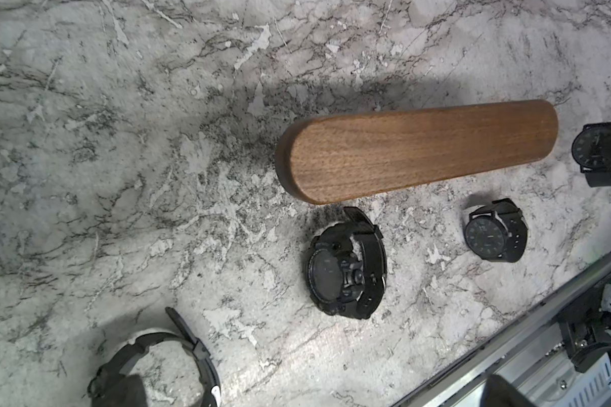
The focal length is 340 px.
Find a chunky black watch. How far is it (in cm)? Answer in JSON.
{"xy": [494, 232], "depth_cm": 32.0}
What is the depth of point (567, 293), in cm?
39.9
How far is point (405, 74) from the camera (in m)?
0.332
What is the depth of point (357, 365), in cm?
28.3
